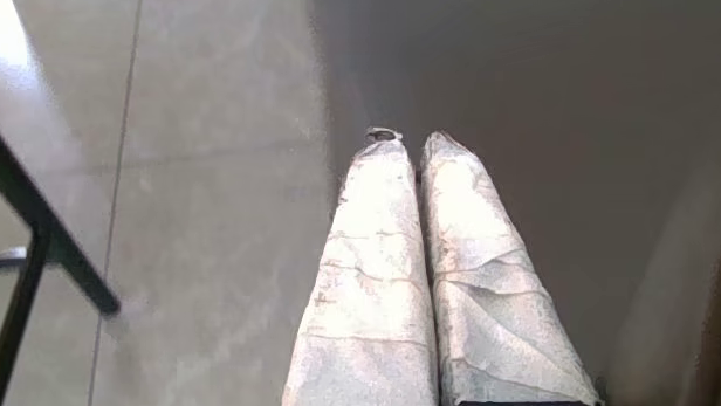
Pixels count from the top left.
Q1. If I'm looking through this camera, how far away is point (x=13, y=49)? Give it in meters. Tell me briefly.
A1. Estimated at 1.46 meters.

Q2. How far is point (x=84, y=294) from where the picture was taken? Give it in meters. Tell me briefly.
A2. Depth: 0.96 meters.

Q3. From where this photo was taken, how far away is point (x=245, y=68)? Give it in meters. Tell me briefly.
A3. 1.37 meters or so.

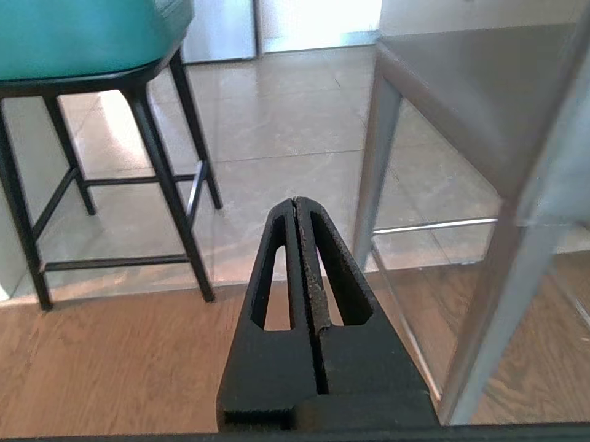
Q4. If I'm looking through this camera, how far away is point (x=65, y=371)? Give it in meters. Tell me briefly.
A4. Estimated at 0.81 meters.

Q5. How far is point (x=275, y=142) from where the picture was taken? Give it in meters. Tell me briefly.
A5. Depth: 1.59 meters.

Q6. From where this photo was taken, how far away is point (x=244, y=259)? Give it in meters. Tell me briefly.
A6. 1.08 meters or so.

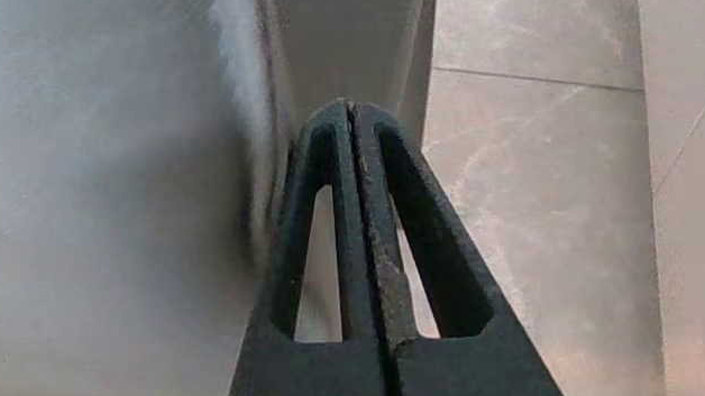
Q7. If I'm looking through this camera, how far away is point (x=584, y=3)? Give it in meters. Tell me briefly.
A7. Estimated at 1.10 meters.

Q8. How far is point (x=609, y=203) from where the picture was taken? Give it in meters. Tell me briefly.
A8. Depth: 0.91 meters.

Q9. From where this photo was taken, how far away is point (x=555, y=295)? Give it in meters. Tell me briefly.
A9. 0.85 meters or so.

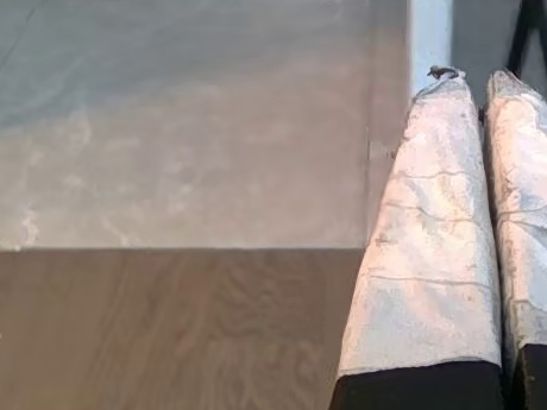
Q10. If I'm looking through this camera, how far away is point (x=155, y=43)? Give it in meters. Tell me briefly.
A10. Estimated at 1.39 meters.

Q11. How far is point (x=50, y=152) from where the picture was taken? Give it in meters. Tell me briefly.
A11. Depth: 1.20 meters.

Q12. From where this photo was taken, how far away is point (x=181, y=39)? Give it in meters. Tell me briefly.
A12. 1.39 meters or so.

